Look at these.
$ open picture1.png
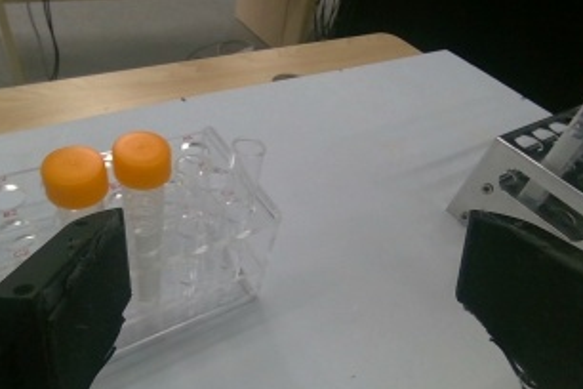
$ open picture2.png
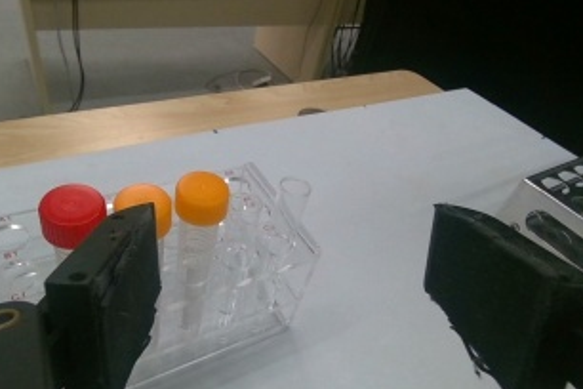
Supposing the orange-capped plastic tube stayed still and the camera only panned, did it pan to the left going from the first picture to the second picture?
yes
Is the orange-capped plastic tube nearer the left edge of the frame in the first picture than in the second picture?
yes
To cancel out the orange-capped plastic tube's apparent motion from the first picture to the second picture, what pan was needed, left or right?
right
